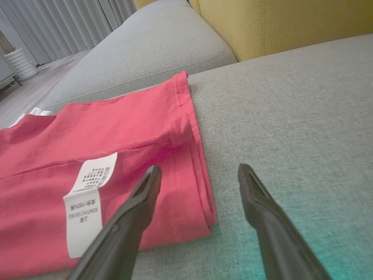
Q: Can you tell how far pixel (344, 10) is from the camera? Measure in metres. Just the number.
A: 0.350
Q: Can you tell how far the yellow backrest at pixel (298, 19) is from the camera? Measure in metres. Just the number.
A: 0.362
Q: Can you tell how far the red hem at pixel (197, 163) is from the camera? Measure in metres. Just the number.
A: 0.131
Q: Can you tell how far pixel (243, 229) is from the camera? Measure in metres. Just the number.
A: 0.097
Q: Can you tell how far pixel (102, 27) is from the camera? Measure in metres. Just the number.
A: 3.222
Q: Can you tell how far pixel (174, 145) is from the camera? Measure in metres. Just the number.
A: 0.139
